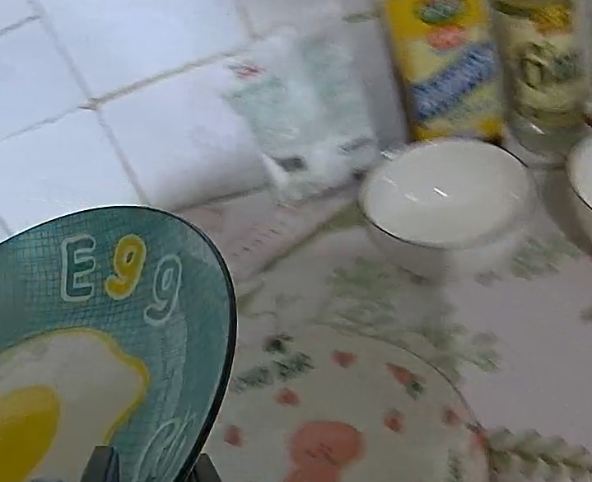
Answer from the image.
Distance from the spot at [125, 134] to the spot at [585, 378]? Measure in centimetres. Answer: Around 42.1 centimetres.
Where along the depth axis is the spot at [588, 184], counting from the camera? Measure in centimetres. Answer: That's 38.9 centimetres.
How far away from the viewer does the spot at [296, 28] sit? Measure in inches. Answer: The depth is 18.3 inches.
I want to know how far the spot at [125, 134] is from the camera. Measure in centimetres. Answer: About 53.2 centimetres from the camera.
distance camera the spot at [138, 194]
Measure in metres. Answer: Approximately 0.573 metres.
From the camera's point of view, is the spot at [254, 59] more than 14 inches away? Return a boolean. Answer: true
